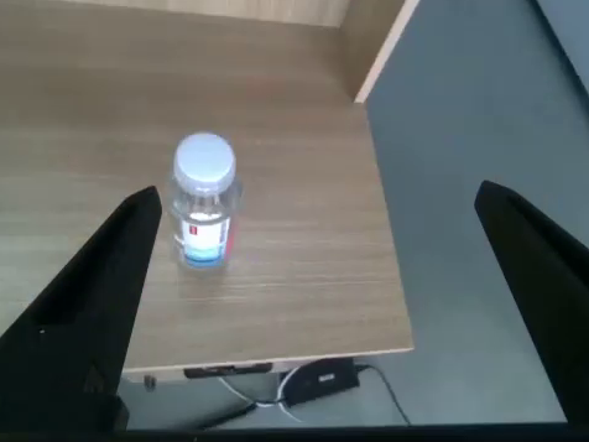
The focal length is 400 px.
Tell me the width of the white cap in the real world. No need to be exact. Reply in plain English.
Roughly 4 centimeters.
